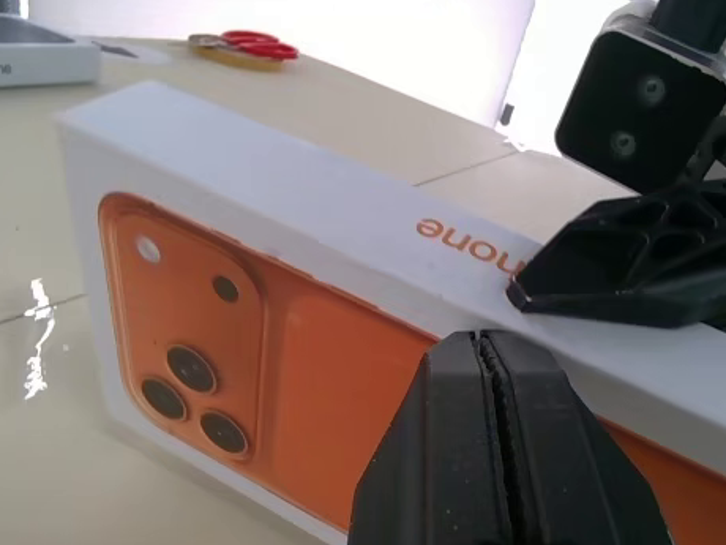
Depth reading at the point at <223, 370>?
0.153 m.

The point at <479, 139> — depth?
0.706 m.

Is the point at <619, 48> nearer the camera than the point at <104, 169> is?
No.

